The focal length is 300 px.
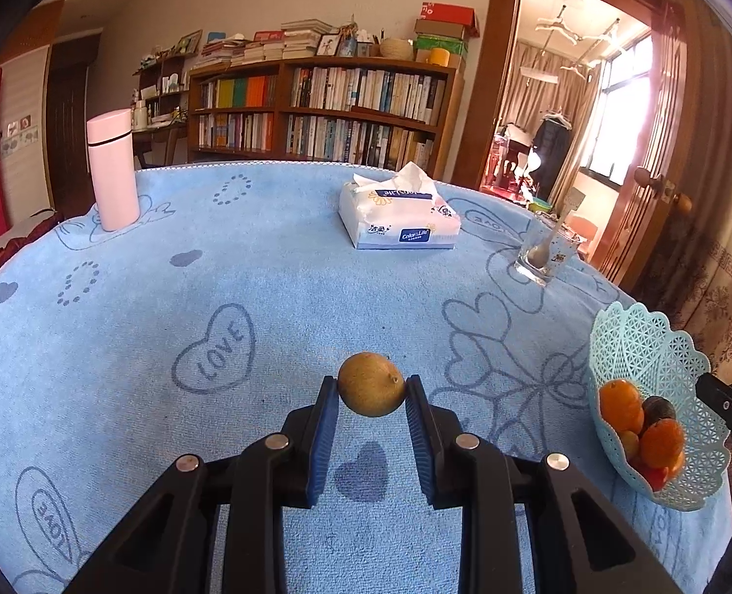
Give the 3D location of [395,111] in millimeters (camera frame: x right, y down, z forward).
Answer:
(120, -785, 1102)

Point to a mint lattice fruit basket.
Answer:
(643, 346)

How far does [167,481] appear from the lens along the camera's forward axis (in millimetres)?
50

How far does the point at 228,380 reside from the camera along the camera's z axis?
0.17m

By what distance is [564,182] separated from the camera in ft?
11.45

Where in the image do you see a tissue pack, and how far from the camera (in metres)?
(399,219), 0.310 metres

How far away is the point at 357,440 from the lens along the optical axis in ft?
0.53

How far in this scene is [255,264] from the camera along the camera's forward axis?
0.881 feet

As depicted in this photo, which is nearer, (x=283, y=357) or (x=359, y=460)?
(x=359, y=460)

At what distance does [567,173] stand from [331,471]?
4.80 meters

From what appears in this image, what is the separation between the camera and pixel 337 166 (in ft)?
1.45

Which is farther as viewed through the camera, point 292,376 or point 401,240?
point 401,240

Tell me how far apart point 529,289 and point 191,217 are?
421mm

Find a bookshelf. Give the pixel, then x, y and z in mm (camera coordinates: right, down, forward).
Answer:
[325,116], at (-194, -854, 1234)

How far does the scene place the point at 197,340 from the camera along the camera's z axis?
7.58 inches

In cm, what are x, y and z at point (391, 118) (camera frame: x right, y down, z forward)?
(10.4, -74.1, 109.3)

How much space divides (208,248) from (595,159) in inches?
183.26

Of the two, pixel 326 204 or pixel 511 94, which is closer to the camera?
pixel 326 204

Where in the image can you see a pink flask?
(110, 168)

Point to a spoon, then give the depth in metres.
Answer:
(542, 256), 0.322 metres

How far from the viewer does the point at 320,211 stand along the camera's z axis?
373mm

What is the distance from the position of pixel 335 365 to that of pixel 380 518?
0.11 meters

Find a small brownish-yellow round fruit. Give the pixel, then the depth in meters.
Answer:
(371, 384), 0.109 meters
